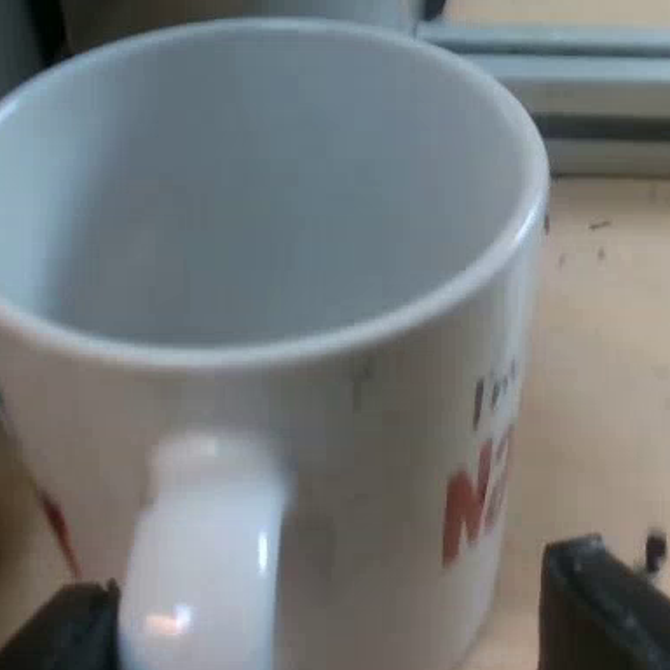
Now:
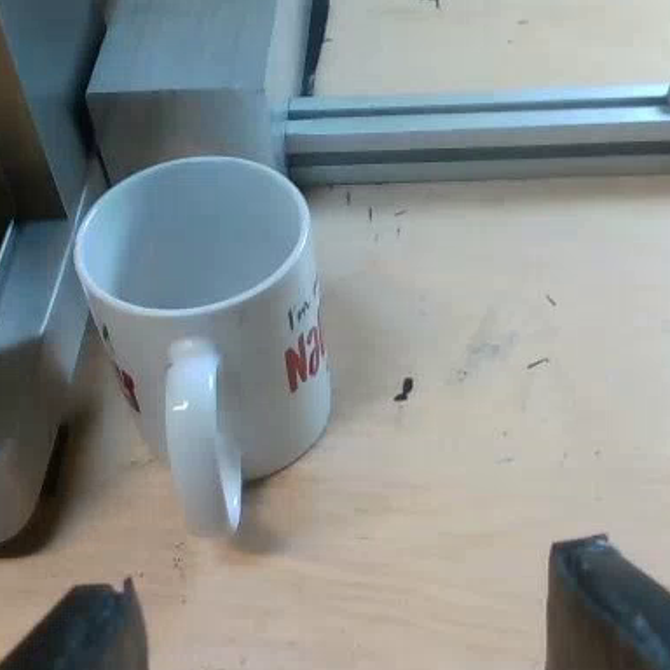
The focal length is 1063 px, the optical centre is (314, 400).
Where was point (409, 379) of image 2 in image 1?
[657, 533]
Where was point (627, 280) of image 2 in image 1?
out of view
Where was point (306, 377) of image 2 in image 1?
[477, 534]
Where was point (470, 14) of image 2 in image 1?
out of view
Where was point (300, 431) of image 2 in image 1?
[446, 645]
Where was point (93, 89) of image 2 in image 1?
out of view
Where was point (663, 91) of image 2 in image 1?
out of view
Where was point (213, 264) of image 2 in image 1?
[275, 262]
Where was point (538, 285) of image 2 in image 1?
out of view
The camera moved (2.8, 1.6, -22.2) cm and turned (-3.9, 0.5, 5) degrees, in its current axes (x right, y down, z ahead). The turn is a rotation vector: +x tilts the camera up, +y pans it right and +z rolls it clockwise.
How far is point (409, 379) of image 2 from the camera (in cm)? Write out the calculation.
In image 1: (657, 533)
Lens distortion: small
Without the rotation = (657, 533) rotated by (3.9, -0.5, -5) degrees = (652, 430)
Shift in x = 652 − 409 = 243 px
Pixels from centre = 652 − 314 = 338 px
Depth = (focal length × move right − pixels from centre × move ahead) ÷ shift = (1063 × 2.8 − 338 × (-22.2)) ÷ 243 = (2976.4 − (-7503.6)) ÷ 243 = 10480 ÷ 243 = 43.1 cm
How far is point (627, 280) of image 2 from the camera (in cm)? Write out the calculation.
In image 1: out of view, so can't triangulate
Depth ≈ 46.0 cm
